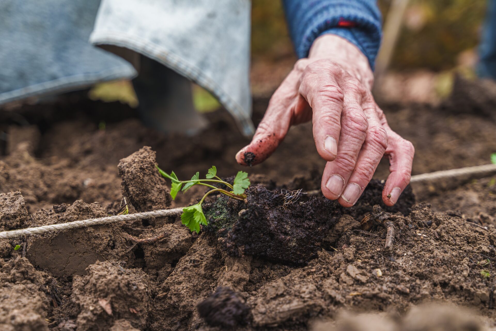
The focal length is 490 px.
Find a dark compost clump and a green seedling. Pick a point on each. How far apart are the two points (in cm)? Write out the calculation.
Dark compost clump: pixel (272, 225), depth: about 36.7 cm
Green seedling: pixel (196, 210), depth: about 36.2 cm
Difference in the image plane: about 5.8 cm
Depth difference = 36.7 - 36.2 = 0.5 cm
Straight-line distance = sqrt(difference in the image plane^2 + depth difference^2) = sqrt(5.8^2 + 0.5^2) = 5.8 cm
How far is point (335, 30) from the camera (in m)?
0.526
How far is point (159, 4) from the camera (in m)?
0.518
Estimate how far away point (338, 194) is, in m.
0.379
